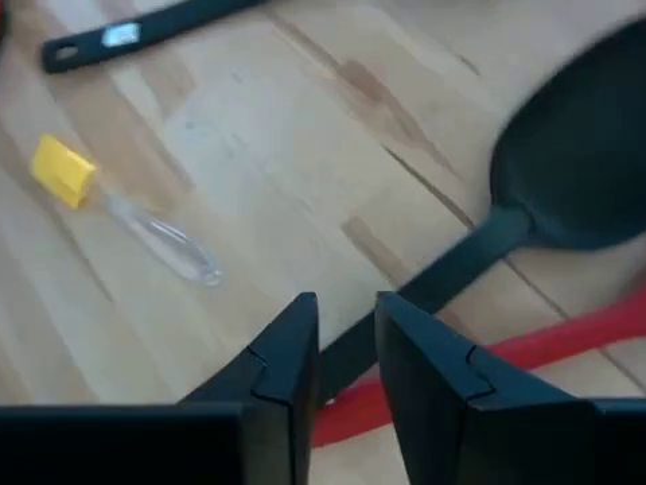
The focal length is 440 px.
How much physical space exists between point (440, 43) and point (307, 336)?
0.188 m

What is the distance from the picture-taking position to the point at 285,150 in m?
0.236

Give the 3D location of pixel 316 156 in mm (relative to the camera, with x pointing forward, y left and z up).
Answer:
(230, 3, 45)

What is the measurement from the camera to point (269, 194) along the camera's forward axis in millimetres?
236

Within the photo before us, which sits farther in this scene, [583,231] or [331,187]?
[331,187]

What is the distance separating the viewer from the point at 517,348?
179mm

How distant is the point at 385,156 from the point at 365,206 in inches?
1.05

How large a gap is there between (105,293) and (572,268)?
0.251 metres

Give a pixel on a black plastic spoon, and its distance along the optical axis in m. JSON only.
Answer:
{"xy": [618, 140], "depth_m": 0.166}

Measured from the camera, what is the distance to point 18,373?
0.280 meters

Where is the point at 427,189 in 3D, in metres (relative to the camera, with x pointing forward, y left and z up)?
(0.210, -0.049, 0.025)

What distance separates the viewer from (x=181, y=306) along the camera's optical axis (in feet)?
0.806

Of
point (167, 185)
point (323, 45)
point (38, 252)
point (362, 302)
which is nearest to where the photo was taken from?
point (362, 302)

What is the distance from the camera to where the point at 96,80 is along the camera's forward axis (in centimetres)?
29.0

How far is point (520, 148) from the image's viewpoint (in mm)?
183

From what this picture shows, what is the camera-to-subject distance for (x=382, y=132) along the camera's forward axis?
0.722 ft

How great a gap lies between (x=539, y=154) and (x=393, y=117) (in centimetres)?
7.1

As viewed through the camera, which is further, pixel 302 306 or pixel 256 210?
pixel 256 210
